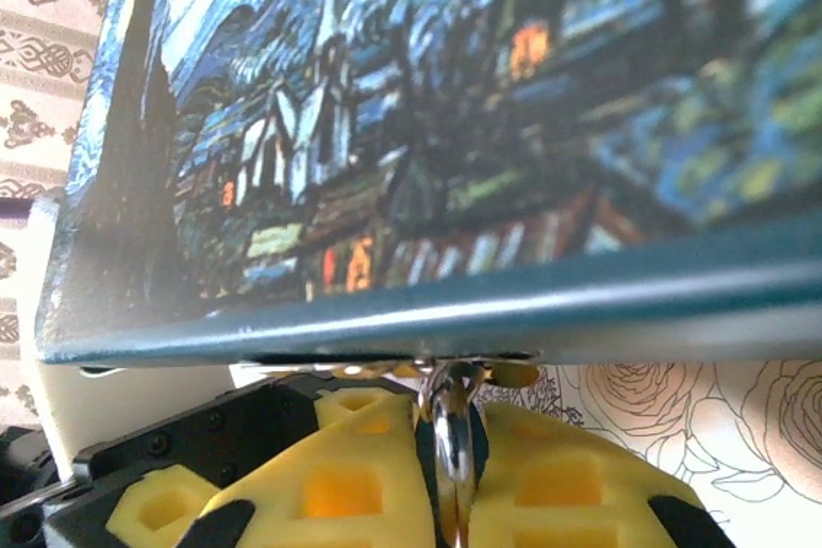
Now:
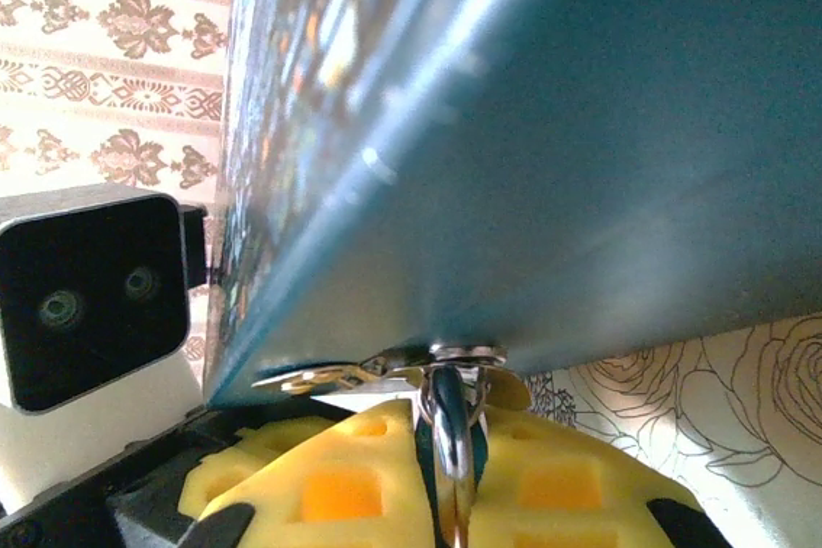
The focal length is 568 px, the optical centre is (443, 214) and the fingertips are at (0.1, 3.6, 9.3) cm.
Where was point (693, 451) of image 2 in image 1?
[700, 469]
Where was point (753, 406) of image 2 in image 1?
[759, 432]
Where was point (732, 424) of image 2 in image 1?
[739, 445]
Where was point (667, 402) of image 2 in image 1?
[678, 424]
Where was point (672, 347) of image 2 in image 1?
[686, 374]
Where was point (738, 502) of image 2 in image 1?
[741, 513]
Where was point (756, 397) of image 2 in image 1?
[763, 424]
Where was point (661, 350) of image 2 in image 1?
[675, 376]
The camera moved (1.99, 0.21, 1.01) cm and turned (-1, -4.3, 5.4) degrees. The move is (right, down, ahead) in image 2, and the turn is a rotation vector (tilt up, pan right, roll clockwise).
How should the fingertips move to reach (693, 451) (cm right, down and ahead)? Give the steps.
Match in image 1: (700, 469)
Lens distortion: small
With the camera's turn undone = (700, 469) rotated by (1, 4.3, -5.4) degrees = (775, 439)
Shift in x = 775 - 693 = 82 px
Pixels from centre = 775 - 443 = 332 px
Depth = (focal length × move right - pixels from centre × move ahead) / shift = (568 × 1.99 - 332 × 1.01) / 82 = (1130.32 - 335.32) / 82 = 795 / 82 = 9.7 cm
Right of the camera = (x - centre x) × depth / focal length = (693 - 443) × 9.7 / 568 = 4.3 cm
Down from the camera = (y - centre y) × depth / focal length = (451 - 214) × 9.7 / 568 = 4.0 cm
Offset = (right, down, depth) - fingertips = (4.3, 4.0, 9.7) - (0.1, 3.6, 9.3) = (4.2, 0.4, 0.4) cm
Would closing now pinch that exact spot? maybe
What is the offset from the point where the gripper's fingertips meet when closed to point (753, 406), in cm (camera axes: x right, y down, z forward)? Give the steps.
Match in image 1: (759, 432)
Lens distortion: small
With the camera's turn undone = (759, 432) rotated by (1, 4.3, -5.4) degrees = (835, 397)
Shift in x = 835 - 753 = 82 px
Pixels from centre = 835 - 443 = 392 px
Depth = (focal length × move right - pixels from centre × move ahead) / shift = (568 × 1.99 - 392 × 1.01) / 82 = (1130.32 - 395.92) / 82 = 734.4 / 82 = 9.0 cm
Right of the camera = (x - centre x) × depth / focal length = (753 - 443) × 9.0 / 568 = 4.9 cm
Down from the camera = (y - centre y) × depth / focal length = (406 - 214) × 9.0 / 568 = 3.0 cm
Offset = (right, down, depth) - fingertips = (4.9, 3.0, 9.0) - (0.1, 3.6, 9.3) = (4.8, -0.6, -0.3) cm
Would closing now pinch that exact spot? maybe
